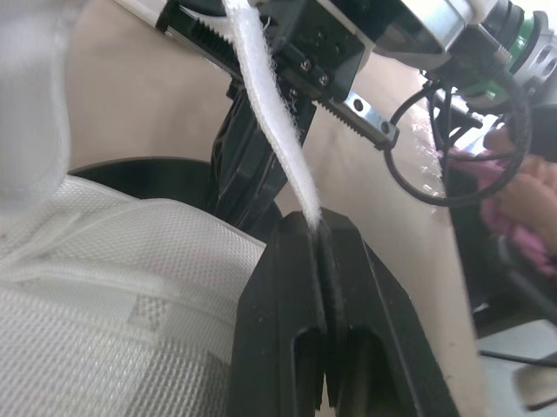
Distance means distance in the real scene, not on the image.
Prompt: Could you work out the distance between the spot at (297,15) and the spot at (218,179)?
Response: About 7.0 cm.

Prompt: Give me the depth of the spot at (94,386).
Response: About 6.4 cm.

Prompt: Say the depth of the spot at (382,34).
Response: About 12.6 cm.

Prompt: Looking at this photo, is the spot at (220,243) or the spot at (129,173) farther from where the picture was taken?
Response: The spot at (129,173).

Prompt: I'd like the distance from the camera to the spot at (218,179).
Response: About 13.4 cm.

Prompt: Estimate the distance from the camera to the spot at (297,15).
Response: About 13.0 cm.

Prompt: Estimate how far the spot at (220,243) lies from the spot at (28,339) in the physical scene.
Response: About 5.1 cm.

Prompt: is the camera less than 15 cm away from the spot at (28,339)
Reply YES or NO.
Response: YES.

